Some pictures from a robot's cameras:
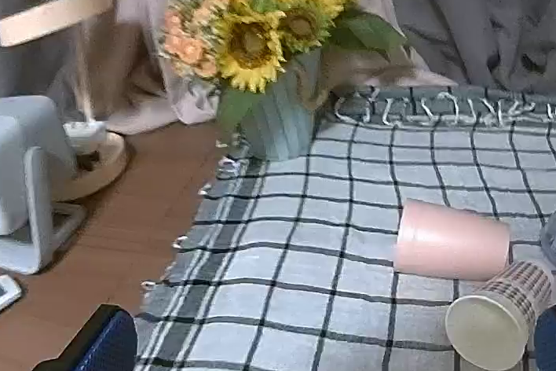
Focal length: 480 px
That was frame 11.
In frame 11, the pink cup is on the right.
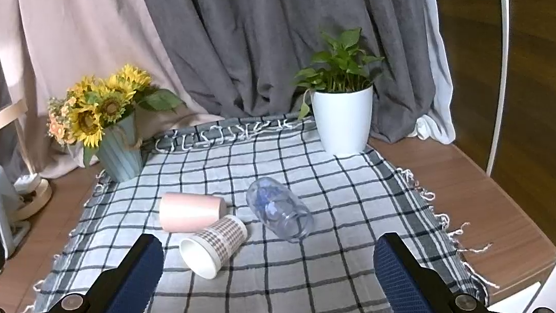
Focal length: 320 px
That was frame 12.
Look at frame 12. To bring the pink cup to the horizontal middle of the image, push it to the right.
